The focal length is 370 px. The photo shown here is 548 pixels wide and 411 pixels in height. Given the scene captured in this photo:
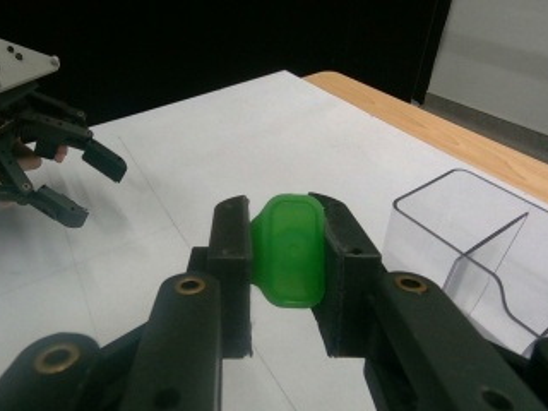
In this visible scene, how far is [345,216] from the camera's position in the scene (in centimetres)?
9.6

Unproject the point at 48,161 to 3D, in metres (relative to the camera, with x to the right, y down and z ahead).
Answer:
(-0.271, -0.053, 0.426)

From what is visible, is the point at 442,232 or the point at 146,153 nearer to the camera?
the point at 442,232

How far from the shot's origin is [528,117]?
1528 mm

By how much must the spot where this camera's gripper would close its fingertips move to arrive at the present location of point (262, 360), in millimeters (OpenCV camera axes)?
(-7, 95, 131)

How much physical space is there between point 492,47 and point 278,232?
179.1 cm

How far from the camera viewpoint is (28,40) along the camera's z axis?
2.327 feet

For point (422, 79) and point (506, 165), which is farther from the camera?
point (422, 79)

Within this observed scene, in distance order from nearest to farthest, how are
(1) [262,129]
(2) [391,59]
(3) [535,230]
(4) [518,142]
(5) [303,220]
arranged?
(5) [303,220]
(3) [535,230]
(1) [262,129]
(2) [391,59]
(4) [518,142]

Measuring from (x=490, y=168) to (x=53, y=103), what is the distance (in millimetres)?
452

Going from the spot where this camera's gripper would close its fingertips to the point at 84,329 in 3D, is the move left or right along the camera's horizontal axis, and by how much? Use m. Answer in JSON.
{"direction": "left", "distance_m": 0.137}

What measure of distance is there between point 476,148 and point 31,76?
0.470 m

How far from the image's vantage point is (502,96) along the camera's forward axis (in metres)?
1.576

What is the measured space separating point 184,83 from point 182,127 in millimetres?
561

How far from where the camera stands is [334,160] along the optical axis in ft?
1.373

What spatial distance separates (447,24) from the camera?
1.635 m

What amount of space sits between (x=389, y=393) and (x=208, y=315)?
3.6 cm

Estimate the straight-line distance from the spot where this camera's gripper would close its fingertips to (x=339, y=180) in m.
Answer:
0.287

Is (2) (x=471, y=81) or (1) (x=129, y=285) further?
(2) (x=471, y=81)

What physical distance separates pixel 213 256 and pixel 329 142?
15.19 inches

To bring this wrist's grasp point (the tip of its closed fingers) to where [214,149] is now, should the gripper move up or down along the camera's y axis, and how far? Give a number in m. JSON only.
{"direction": "up", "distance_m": 0.073}

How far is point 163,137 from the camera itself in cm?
46.2

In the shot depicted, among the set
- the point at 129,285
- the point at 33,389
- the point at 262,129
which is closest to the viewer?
the point at 33,389

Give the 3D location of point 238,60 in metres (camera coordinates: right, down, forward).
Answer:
(-0.102, -0.415, 1.059)

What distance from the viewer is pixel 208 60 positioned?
99.6 centimetres

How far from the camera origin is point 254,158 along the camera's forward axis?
0.424m

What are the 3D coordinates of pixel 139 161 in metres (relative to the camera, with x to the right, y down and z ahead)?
(-0.157, -0.051, 0.424)
